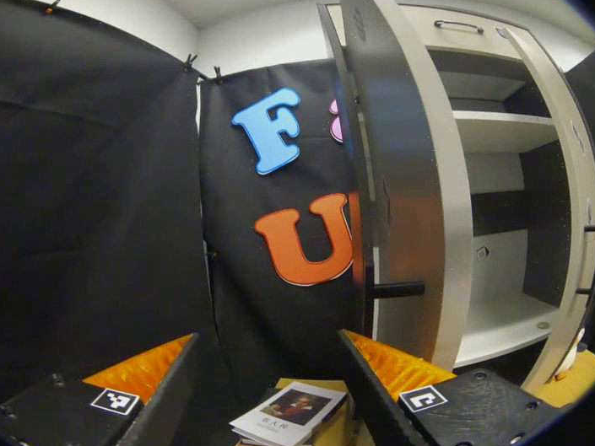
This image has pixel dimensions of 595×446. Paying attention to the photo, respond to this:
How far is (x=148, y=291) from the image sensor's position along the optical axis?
67.9 cm

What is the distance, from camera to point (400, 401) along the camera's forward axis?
7.2 cm

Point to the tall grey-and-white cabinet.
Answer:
[505,133]

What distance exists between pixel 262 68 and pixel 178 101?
37.9 cm

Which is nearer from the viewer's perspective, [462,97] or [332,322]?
[462,97]

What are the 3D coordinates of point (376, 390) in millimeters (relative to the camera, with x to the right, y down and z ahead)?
(34, 75, 84)

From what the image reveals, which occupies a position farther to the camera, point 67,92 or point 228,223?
point 228,223

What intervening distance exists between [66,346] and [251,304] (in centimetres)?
66.9

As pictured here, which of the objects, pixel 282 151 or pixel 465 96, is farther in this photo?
pixel 282 151

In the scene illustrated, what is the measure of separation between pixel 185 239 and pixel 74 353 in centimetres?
55.7

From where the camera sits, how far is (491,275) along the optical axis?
1.812 ft

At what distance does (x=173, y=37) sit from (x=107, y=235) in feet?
4.93

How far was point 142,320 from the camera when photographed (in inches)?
25.14

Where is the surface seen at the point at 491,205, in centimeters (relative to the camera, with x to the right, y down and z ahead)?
(48.8, -4.5, 54.5)

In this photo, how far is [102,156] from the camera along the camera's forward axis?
54.6 centimetres

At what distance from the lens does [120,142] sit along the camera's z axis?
23.48 inches

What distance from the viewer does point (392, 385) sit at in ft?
0.29

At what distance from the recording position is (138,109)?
64.1 cm
